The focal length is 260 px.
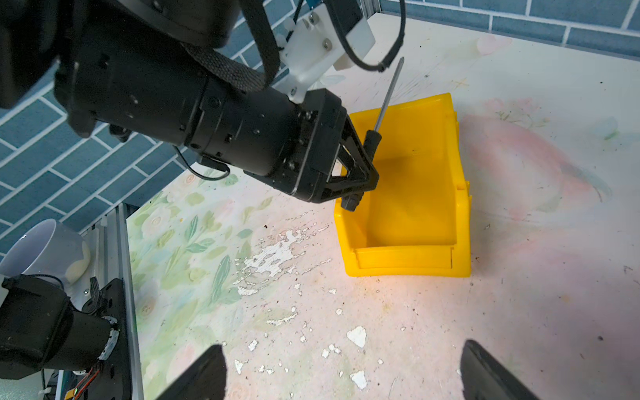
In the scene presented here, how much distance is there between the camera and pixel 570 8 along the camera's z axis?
1.150 feet

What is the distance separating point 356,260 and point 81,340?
0.357 metres

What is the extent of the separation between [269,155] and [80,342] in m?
0.370

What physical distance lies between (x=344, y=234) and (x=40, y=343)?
347mm

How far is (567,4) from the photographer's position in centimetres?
35.1

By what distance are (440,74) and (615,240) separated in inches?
12.55

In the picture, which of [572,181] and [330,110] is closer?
[330,110]

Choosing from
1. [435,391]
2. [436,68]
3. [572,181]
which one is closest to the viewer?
[435,391]

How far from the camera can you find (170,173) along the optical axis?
632 mm

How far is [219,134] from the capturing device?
145 millimetres

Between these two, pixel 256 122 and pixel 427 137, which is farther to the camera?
pixel 427 137

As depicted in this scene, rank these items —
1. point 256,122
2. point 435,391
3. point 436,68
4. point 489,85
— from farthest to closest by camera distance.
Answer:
1. point 436,68
2. point 489,85
3. point 435,391
4. point 256,122

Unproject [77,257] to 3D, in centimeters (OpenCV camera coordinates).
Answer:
(-43.0, 9.5, 50.0)

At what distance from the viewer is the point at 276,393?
273 mm

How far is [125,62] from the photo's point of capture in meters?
0.116

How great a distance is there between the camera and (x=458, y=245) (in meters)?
0.223

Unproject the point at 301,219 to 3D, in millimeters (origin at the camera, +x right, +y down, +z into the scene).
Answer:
(-25, 28, 383)

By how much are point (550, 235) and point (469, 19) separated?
42.7 centimetres

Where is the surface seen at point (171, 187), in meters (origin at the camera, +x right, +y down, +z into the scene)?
(-0.308, -0.024, 0.574)

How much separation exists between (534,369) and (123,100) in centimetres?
31.9

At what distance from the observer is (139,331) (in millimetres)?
395

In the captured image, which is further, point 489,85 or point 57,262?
point 57,262

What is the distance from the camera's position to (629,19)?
309 mm
